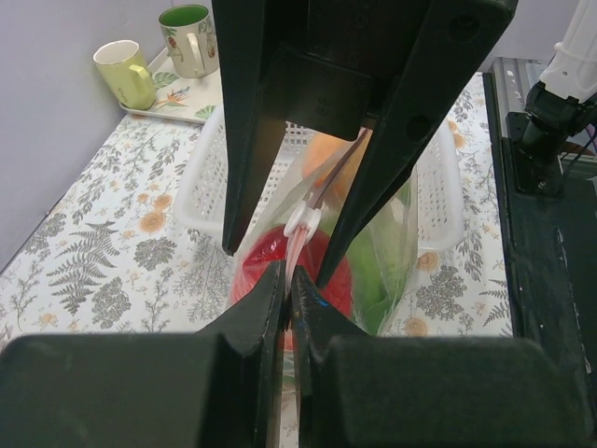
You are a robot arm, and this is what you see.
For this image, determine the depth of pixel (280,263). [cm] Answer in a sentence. The camera sees pixel (280,263) at a depth of 13.9 cm.
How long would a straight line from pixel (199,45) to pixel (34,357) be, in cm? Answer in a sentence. The vector from pixel (199,45) to pixel (34,357) has a length of 81.7 cm.
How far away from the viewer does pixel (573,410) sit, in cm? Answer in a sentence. The camera sees pixel (573,410) at a depth of 2.9 cm.
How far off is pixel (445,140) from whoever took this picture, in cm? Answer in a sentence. The distance between the lens and pixel (445,140) is 49.7 cm.
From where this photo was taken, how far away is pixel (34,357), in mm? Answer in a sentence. Pixel (34,357) sits 32 mm from the camera.
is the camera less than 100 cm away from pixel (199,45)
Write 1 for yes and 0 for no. 1
